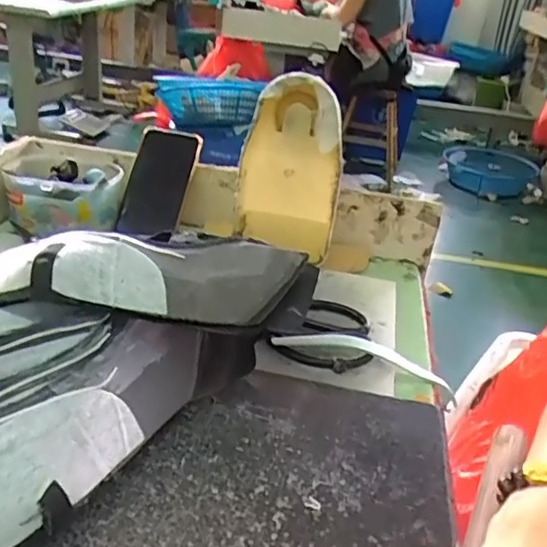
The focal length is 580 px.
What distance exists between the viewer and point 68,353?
36.0 centimetres

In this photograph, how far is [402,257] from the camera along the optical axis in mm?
734

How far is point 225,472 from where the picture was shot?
15.16 inches

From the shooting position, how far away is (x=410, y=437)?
42.8 centimetres

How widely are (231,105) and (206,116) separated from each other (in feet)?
0.359

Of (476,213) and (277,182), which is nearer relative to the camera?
(277,182)

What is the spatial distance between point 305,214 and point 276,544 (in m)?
0.356

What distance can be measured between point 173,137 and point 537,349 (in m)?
0.468

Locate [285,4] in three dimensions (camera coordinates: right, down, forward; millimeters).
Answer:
(50, -1115, 2412)

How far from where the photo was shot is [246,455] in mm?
399

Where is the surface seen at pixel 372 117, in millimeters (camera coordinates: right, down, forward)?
(464, -728, 2714)

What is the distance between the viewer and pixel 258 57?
2219 millimetres

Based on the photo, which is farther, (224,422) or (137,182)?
(137,182)

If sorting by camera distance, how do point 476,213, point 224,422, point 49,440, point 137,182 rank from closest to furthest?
point 49,440, point 224,422, point 137,182, point 476,213

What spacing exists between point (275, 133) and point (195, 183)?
0.538 feet

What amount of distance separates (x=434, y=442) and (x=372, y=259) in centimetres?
33.9

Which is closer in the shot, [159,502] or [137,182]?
[159,502]

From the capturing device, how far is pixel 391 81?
252.0 cm

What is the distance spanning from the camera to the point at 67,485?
1.051ft

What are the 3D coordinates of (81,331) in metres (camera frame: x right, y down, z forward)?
(-0.122, 0.037, 0.369)

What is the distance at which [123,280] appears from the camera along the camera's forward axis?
0.386 m

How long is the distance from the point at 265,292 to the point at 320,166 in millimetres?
227

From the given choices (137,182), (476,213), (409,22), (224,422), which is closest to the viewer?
(224,422)
